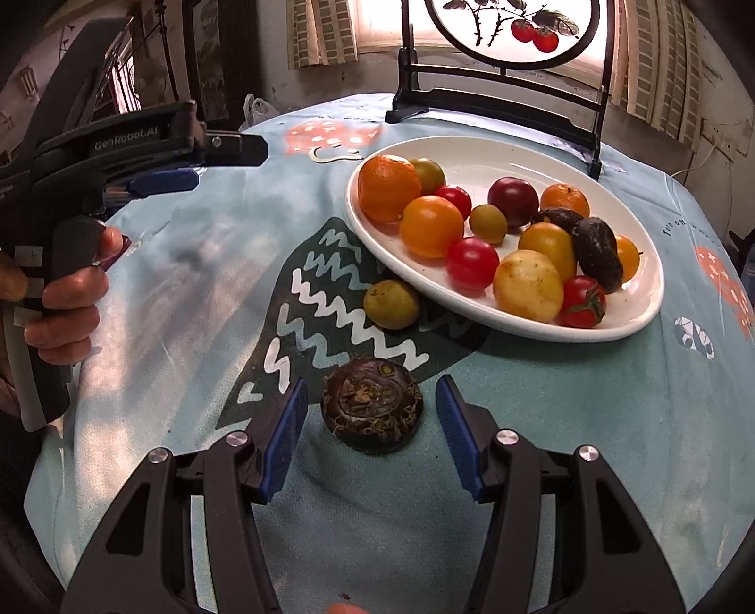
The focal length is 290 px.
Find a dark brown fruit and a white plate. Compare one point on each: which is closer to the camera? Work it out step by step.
Dark brown fruit: pixel (371, 405), depth ≈ 10.9 cm
White plate: pixel (473, 163), depth ≈ 26.2 cm
Depths: 10.9 < 26.2
Closer to the camera: dark brown fruit
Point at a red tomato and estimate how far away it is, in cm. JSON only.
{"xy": [583, 310], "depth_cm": 11.5}
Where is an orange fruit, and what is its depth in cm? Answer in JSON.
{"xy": [389, 184], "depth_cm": 16.5}
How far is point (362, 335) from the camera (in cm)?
15.3
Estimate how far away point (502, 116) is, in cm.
37.3
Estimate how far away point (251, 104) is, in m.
0.970
